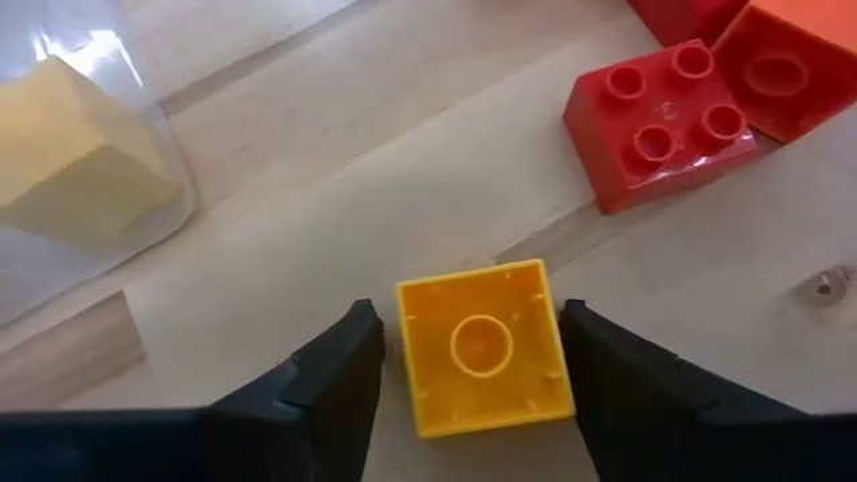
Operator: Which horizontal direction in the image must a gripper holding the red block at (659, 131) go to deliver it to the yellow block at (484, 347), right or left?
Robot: left
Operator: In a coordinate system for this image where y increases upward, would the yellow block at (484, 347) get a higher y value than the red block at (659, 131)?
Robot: no
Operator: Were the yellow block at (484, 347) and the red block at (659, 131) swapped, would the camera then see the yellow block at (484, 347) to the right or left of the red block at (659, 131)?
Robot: right
